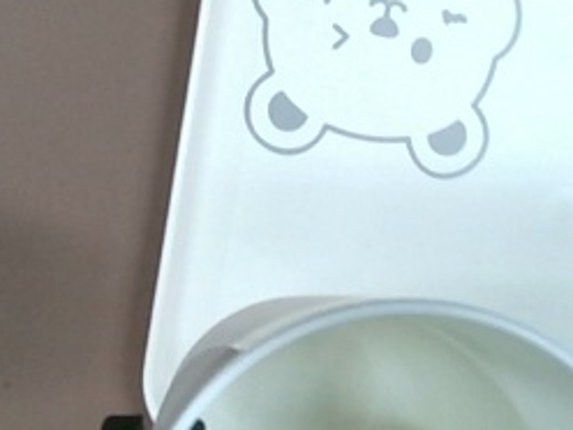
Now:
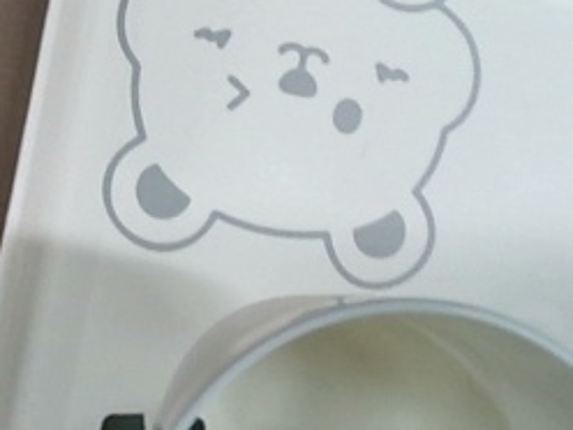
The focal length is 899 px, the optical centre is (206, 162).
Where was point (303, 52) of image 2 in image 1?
[388, 4]
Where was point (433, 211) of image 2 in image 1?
[487, 119]
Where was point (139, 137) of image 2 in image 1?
[269, 72]
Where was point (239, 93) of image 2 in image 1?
[341, 37]
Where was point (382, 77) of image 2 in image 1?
[447, 20]
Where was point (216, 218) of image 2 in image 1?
[326, 129]
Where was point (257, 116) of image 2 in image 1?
[355, 53]
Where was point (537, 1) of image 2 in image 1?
out of view
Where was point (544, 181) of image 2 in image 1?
[571, 95]
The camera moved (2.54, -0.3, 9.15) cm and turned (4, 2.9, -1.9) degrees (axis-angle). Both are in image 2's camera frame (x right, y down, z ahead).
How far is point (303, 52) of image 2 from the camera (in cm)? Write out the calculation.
Match in image 1: (388, 4)
Lens distortion: small
Without the rotation = (388, 4) rotated by (-4, -2.9, 1.9) degrees = (344, 74)
Shift in x = 344 - 303 = 41 px
Pixels from centre = 344 - 206 = 138 px
Depth = (focal length * move right - pixels from centre * move ahead) / shift = (899 * 2.54 - 138 * 9.15) / 41 = (2283.46 - 1262.7) / 41 = 1020.76 / 41 = 24.9 cm
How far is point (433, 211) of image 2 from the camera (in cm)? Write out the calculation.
Match in image 1: (487, 119)
Lens distortion: small
Without the rotation = (487, 119) rotated by (-4, -2.9, 1.9) degrees = (438, 190)
Shift in y = 190 - 211 = -21 px
Pixels from centre = 190 - 162 = 28 px
Depth = (focal length * move down - pixels from centre * move ahead) / shift = (899 * (-0.3) - 28 * 9.15) / (-21) = (-269.7 - 256.2) / (-21) = -525.9 / (-21) = 25.0 cm
